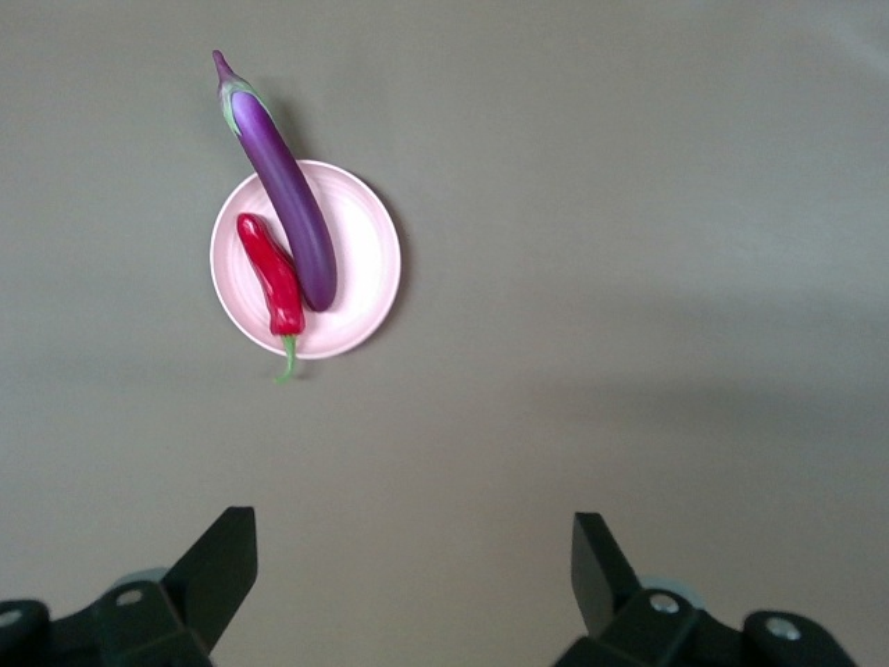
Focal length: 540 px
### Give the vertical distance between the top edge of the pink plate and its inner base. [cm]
approximately 2.0 centimeters

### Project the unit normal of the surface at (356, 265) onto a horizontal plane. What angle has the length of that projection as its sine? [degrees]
approximately 4 degrees

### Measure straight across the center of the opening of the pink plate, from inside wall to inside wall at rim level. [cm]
approximately 18.8 centimeters

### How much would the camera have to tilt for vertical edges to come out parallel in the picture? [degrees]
approximately 81 degrees

